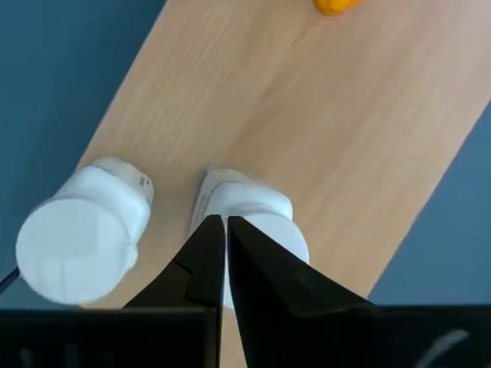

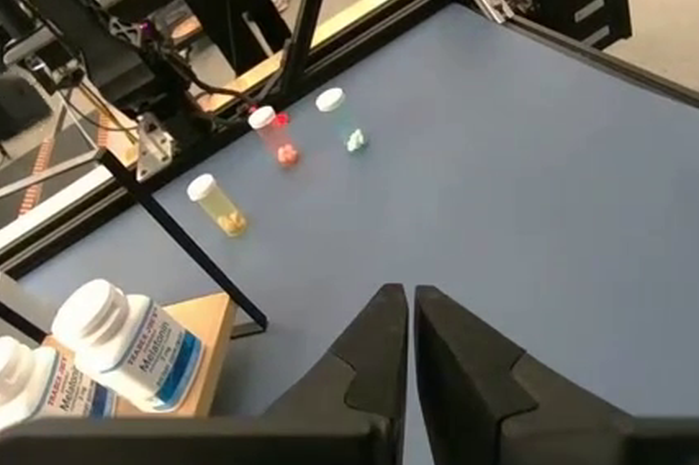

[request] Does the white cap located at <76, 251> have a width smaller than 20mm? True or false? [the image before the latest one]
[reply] false
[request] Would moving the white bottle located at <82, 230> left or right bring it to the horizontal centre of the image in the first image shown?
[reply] right
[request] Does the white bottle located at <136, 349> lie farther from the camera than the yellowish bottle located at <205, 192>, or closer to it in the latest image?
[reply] closer
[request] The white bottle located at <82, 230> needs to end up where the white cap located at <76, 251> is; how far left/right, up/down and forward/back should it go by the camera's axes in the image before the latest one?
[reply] left: 1mm / down: 6mm / back: 3mm
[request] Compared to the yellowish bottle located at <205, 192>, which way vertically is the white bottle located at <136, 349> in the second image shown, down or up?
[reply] down
